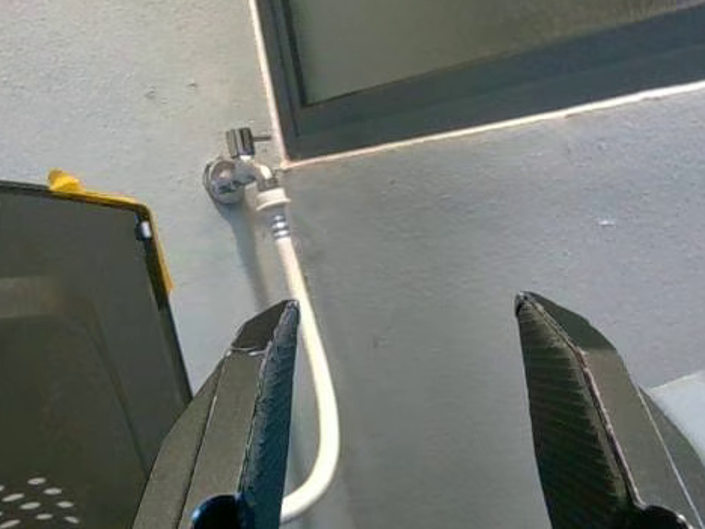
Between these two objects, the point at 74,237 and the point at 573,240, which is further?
the point at 573,240

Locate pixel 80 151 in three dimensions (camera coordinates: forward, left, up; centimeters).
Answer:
(55.8, 25.4, 10.6)

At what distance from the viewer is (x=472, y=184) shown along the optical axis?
1.972 ft

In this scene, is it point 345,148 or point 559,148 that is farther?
point 345,148

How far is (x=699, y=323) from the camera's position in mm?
506

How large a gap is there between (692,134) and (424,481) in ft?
1.454

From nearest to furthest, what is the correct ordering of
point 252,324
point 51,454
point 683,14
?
1. point 252,324
2. point 51,454
3. point 683,14

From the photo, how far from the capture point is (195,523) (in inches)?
2.68

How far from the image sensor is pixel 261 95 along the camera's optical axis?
746mm

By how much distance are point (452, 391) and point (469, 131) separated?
26.7 cm

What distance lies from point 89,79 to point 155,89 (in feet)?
0.241

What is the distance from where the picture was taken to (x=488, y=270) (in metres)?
0.603

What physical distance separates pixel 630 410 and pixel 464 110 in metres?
0.567

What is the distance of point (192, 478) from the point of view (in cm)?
7.2

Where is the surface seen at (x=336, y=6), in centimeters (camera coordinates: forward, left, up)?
(70.6, 1.9, 30.3)

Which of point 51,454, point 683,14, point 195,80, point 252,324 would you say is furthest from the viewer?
point 195,80

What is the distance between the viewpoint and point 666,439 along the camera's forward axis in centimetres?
7.6

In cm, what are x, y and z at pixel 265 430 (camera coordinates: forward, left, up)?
(8.0, 1.1, -2.1)

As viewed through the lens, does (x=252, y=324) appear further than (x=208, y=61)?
No

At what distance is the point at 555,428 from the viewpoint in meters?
0.092

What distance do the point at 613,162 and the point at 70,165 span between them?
482 millimetres

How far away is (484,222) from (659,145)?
16.5 cm

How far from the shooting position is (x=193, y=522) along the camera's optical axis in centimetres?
6.8
